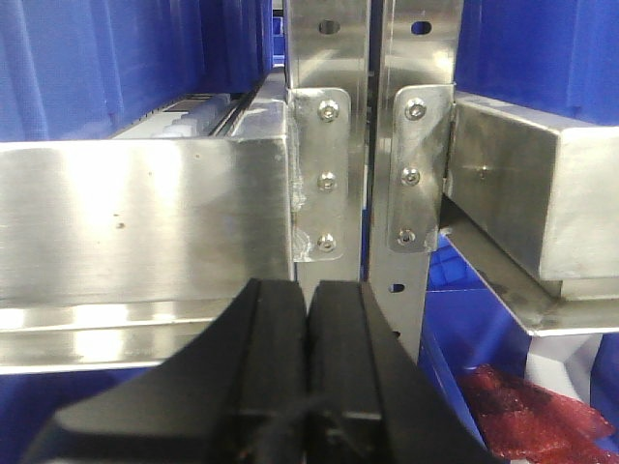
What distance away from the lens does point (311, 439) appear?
0.235 feet

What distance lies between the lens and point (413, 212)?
339 mm

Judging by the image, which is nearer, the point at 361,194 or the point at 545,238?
the point at 545,238

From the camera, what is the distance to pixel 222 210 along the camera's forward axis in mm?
182

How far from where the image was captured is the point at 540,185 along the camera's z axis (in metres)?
0.215

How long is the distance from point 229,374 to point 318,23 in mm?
241

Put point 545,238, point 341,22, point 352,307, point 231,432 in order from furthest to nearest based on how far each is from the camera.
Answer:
point 341,22 → point 545,238 → point 352,307 → point 231,432

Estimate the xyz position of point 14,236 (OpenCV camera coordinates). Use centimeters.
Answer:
(-10.7, 1.0, 18.2)

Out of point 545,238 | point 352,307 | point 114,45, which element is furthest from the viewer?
point 114,45

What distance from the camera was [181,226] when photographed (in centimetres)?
18.4

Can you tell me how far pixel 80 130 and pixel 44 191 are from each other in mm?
89

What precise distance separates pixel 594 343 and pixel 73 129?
89.1 centimetres

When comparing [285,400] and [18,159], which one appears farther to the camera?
[18,159]

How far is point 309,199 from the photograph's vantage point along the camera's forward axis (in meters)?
0.313

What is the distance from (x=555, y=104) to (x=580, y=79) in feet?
0.073

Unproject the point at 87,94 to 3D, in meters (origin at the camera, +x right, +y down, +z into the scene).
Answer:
(-0.122, -0.068, 0.278)

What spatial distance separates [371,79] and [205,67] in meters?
0.325

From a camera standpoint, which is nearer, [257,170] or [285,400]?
[285,400]

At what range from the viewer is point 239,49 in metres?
0.492

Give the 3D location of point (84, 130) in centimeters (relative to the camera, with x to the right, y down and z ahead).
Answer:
(-11.6, -4.4, 26.1)

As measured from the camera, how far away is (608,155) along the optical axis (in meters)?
0.197

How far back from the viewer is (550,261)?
215 millimetres

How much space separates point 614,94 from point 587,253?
0.153 metres
